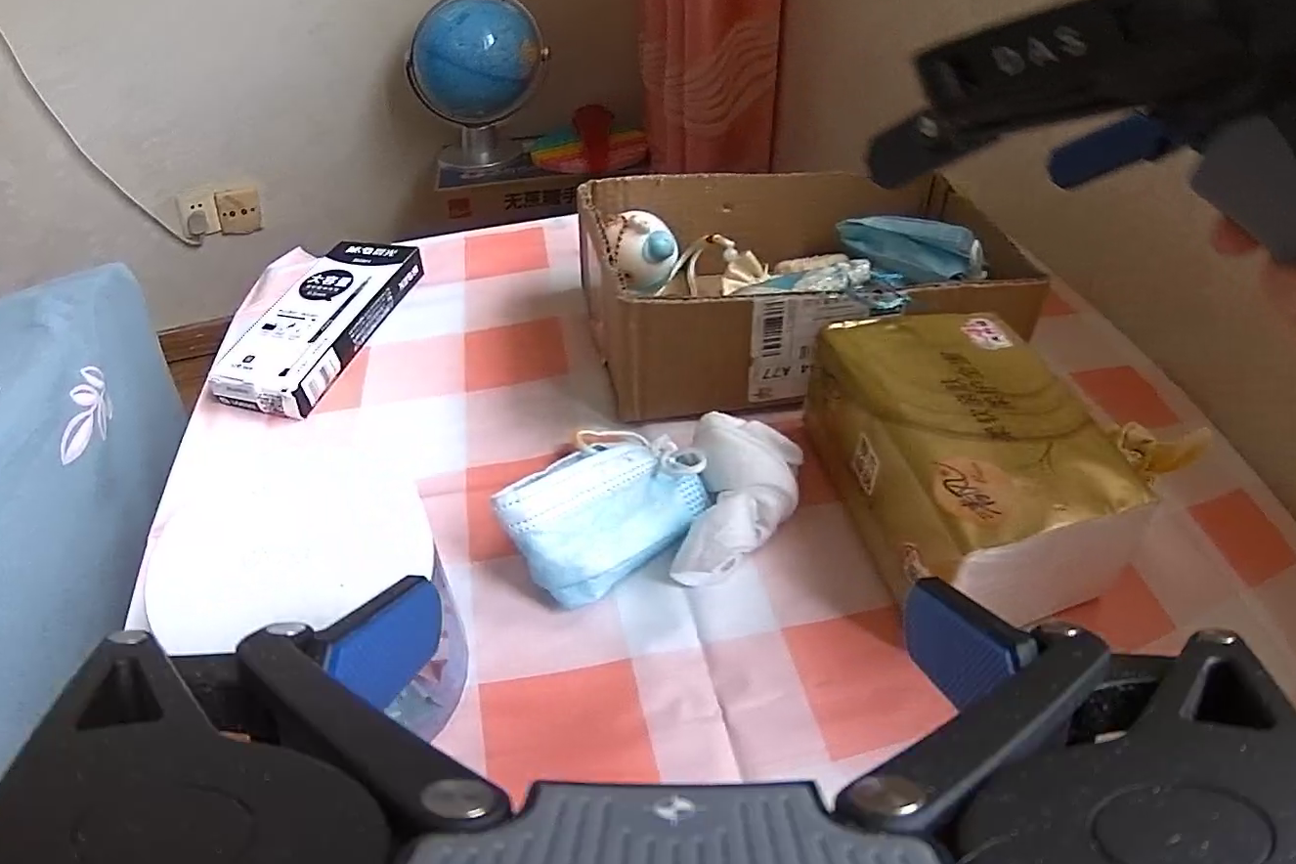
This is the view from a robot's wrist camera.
With x increasing to the right across the image, is the x-coordinate of the white round lid less than that of the folded blue mask at (x=598, y=523)? Yes
Is the strip of image to the left of the white round lid narrower than the strip to its right? Yes
If each object's y is its pixel distance from the top edge of the image, which is nearer zero, the blue face mask at (x=911, y=244) or the folded blue mask at (x=598, y=523)? The blue face mask
Would it be a mistake to describe the gold tissue pack as being to the right of the folded blue mask at (x=598, y=523) in this photo? No
If a cloth were dragged sideways across the view toward the right, which would be the final one it met, the round white toy or the blue face mask at (x=911, y=244)? The blue face mask
If you cut the photo vertically between the round white toy and the gold tissue pack, would the gold tissue pack be on the left-hand piece? No
